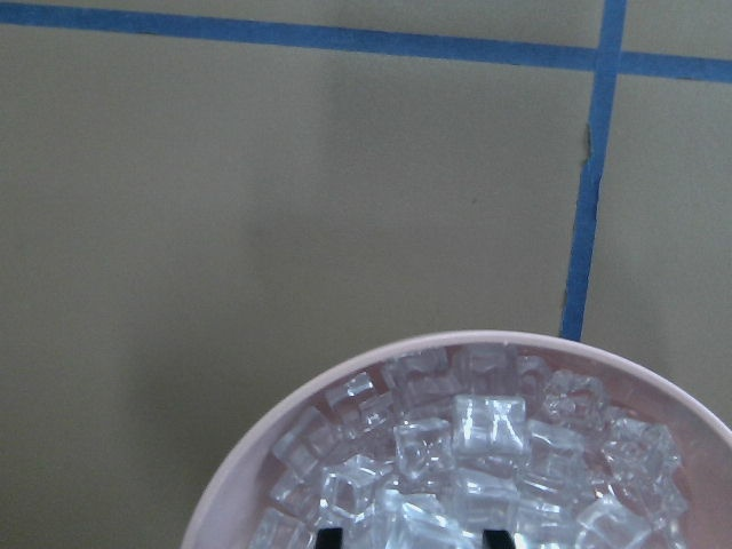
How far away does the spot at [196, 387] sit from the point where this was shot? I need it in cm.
26.3 centimeters
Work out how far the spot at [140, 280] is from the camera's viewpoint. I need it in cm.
25.9 centimeters
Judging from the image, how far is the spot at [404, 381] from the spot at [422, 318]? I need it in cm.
5.9 centimeters
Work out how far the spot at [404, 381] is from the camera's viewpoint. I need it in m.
0.202 meters
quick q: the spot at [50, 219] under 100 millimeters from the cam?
no
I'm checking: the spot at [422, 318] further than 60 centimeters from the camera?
no
